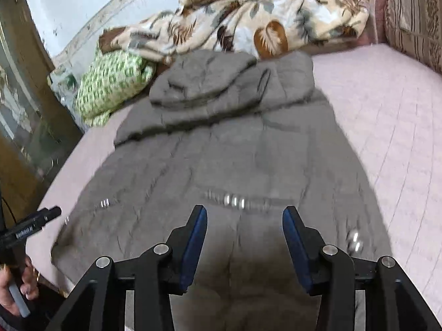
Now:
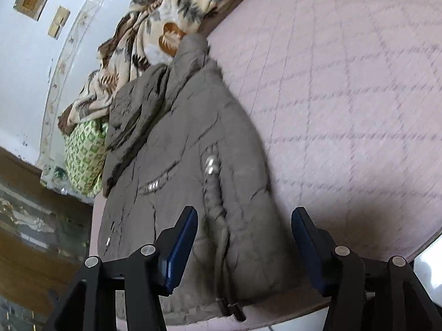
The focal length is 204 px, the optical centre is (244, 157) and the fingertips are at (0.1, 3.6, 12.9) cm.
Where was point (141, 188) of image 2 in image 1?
[203, 188]
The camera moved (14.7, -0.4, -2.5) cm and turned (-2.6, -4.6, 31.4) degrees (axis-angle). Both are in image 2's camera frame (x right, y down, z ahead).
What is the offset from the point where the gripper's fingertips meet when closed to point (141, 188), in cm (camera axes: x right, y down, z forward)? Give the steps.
Same point in image 1: (203, 188)
Lens distortion: too large to triangulate
Depth by eye: about 27.8 cm
Right of the camera: about -15.4 cm
Down from the camera: about 4.8 cm
Offset = (right, down, depth) - fingertips = (-15.4, 4.8, 27.8) - (0.1, 3.6, 12.9) = (-15.5, 1.2, 14.9) cm
Would the fingertips close on that exact spot? no
